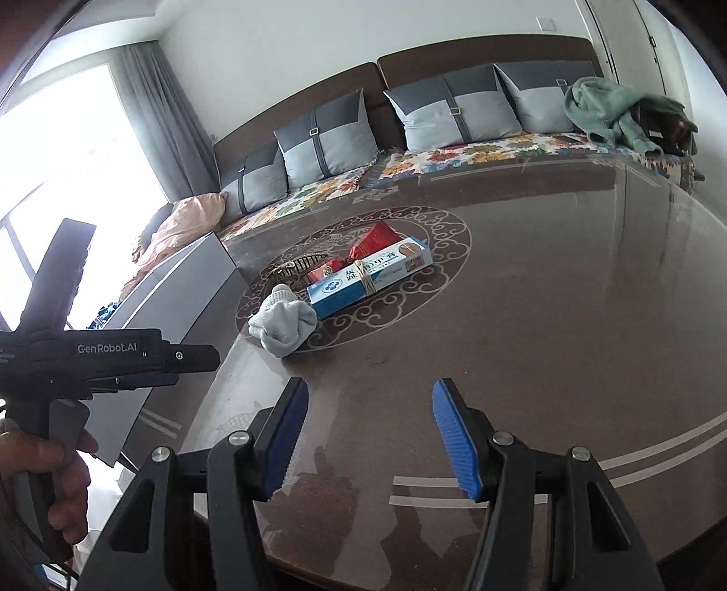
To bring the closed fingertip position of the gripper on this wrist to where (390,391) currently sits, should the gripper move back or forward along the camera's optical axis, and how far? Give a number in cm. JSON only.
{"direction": "forward", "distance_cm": 7.8}

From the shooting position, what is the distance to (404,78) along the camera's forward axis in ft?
3.521

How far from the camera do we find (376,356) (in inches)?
9.46

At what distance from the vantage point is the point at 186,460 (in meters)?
0.066

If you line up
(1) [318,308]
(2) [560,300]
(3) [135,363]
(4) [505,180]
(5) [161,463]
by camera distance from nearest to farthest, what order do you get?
(5) [161,463], (3) [135,363], (2) [560,300], (1) [318,308], (4) [505,180]

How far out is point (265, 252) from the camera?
573mm

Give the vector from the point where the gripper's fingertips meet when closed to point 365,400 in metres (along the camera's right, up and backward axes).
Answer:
(-0.003, -0.032, -0.080)

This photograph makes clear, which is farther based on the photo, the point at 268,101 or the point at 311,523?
the point at 268,101

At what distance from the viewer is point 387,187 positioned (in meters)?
0.607

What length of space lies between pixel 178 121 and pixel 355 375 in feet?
7.530

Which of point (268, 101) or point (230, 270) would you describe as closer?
point (230, 270)

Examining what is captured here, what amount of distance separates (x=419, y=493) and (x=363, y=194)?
0.630 metres

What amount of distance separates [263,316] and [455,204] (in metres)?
0.336

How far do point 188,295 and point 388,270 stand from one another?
388mm

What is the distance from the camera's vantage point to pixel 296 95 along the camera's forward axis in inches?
49.43

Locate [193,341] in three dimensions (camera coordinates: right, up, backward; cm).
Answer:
(-29.1, -4.9, -40.0)

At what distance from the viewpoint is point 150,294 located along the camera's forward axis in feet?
1.205

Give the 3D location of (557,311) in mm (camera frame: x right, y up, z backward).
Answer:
(159, 1, -197)

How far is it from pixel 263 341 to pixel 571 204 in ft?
1.431

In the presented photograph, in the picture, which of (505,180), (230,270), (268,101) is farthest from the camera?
(268,101)

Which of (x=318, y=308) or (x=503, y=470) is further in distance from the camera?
(x=318, y=308)

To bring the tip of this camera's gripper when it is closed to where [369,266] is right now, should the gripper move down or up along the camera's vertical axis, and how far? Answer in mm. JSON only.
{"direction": "up", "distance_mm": 87}

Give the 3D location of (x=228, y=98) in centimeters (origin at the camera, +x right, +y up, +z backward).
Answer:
(-97.2, 148.6, -133.5)

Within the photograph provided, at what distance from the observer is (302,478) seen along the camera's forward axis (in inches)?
6.82

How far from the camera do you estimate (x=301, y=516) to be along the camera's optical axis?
0.493ft

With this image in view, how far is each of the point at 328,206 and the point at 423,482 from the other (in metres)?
0.638

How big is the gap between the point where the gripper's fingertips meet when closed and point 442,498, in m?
0.084
